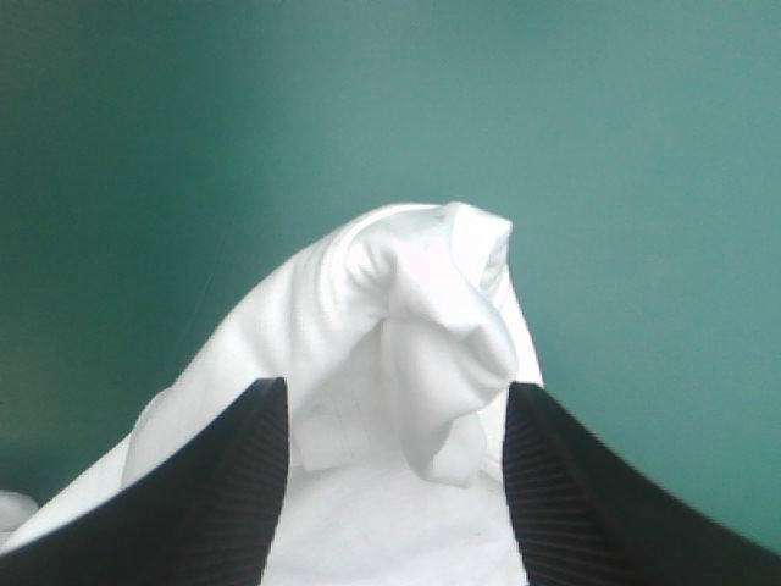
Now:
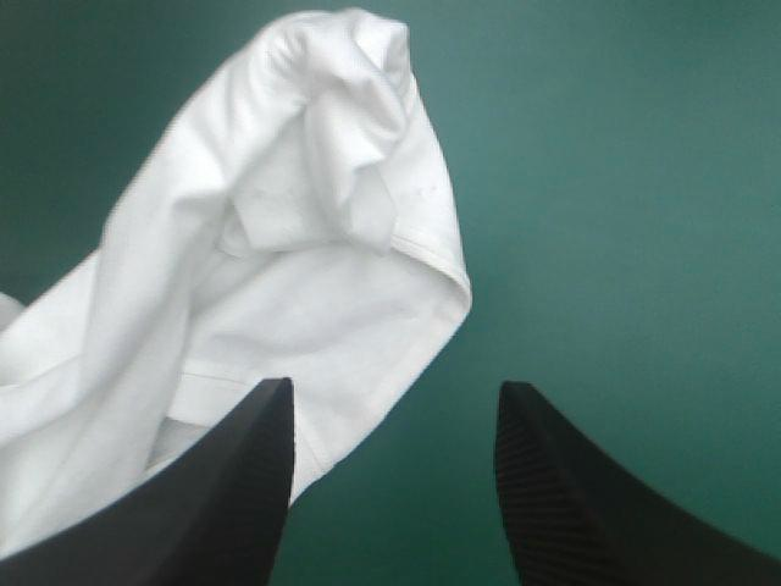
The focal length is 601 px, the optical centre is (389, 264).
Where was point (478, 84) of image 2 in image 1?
[577, 261]
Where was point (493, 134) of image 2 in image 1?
[595, 320]
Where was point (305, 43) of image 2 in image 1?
[395, 267]
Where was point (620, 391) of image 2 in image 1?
out of view
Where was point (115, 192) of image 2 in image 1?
[145, 370]
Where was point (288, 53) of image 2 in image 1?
[370, 269]
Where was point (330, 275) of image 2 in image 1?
[392, 486]
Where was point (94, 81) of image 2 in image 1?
[132, 242]
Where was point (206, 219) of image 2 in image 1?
hidden
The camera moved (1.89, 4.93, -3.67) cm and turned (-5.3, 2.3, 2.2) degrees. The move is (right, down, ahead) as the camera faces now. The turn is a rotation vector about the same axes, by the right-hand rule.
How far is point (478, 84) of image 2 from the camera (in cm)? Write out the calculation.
Same point in image 1: (577, 261)
Lens distortion: small
With the camera's turn undone = (577, 261) rotated by (5.3, -2.3, -2.2) degrees = (550, 199)
Parallax in y = 199 − 84 = 115 px
Pixels from centre = 199 − 264 = -65 px
Depth = (focal length × move down − pixels from centre × move ahead) / parallax = (601 × 4.93 − (-65) × (-3.67)) / 115 = (2962.93 − 238.55) / 115 = 2724.38 / 115 = 23.7 cm
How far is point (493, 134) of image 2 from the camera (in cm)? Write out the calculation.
Same point in image 1: (595, 320)
Lens distortion: small
With the camera's turn undone = (595, 320) rotated by (5.3, -2.3, -2.2) degrees = (569, 257)
Parallax in y = 257 − 134 = 123 px
Pixels from centre = 257 − 264 = -7 px
Depth = (focal length × move down − pixels from centre × move ahead) / parallax = (601 × 4.93 − (-7) × (-3.67)) / 123 = (2962.93 − 25.69) / 123 = 2937.24 / 123 = 23.9 cm
